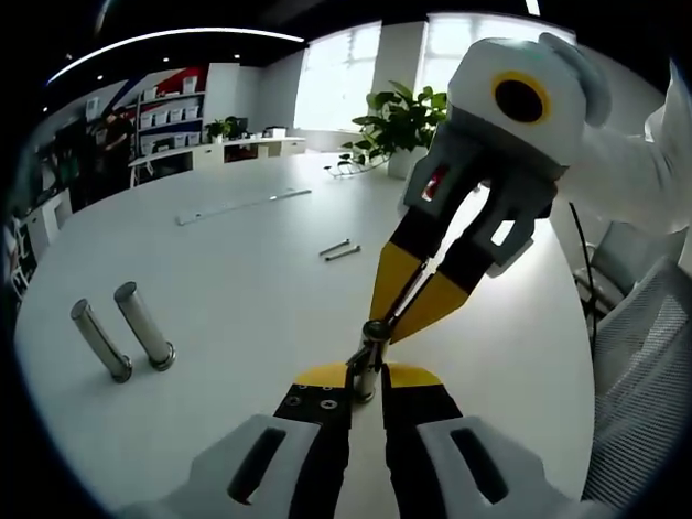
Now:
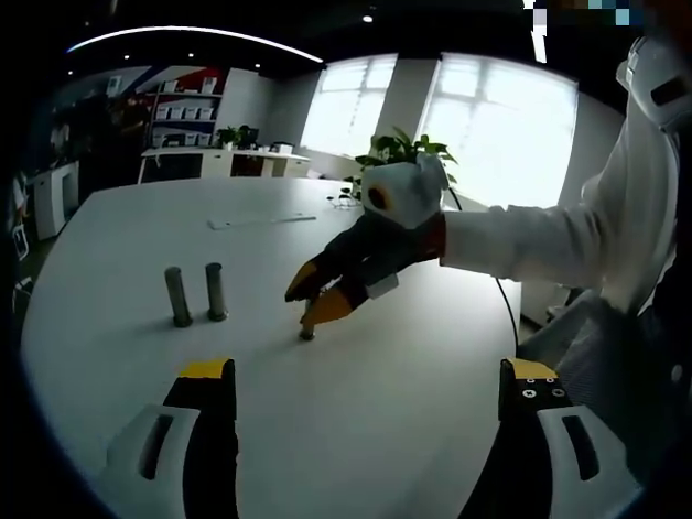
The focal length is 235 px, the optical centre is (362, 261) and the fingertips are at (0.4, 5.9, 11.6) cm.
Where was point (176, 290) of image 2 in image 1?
[91, 331]
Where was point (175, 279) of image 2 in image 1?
[84, 317]
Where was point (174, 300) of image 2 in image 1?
[95, 345]
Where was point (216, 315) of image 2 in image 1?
[157, 361]
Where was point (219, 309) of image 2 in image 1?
[158, 350]
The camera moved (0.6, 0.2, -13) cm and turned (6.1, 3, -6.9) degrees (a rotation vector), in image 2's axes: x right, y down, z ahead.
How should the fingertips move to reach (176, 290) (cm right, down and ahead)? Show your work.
In image 1: (91, 331)
Lens distortion: too large to triangulate
Estimated depth ≈ 17.9 cm
Right of the camera ≈ -18.6 cm
Down from the camera ≈ 2.9 cm
Offset = (right, down, depth) - fingertips = (-18.6, 2.9, 17.9) - (0.4, 5.9, 11.6) = (-19.0, -3.0, 6.3) cm
Between the fingers? no
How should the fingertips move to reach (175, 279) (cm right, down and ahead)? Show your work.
In image 1: (84, 317)
Lens distortion: too large to triangulate
Estimated depth ≈ 17.4 cm
Right of the camera ≈ -18.2 cm
Down from the camera ≈ 1.7 cm
Offset = (right, down, depth) - fingertips = (-18.2, 1.7, 17.4) - (0.4, 5.9, 11.6) = (-18.6, -4.2, 5.8) cm
Between the fingers? no
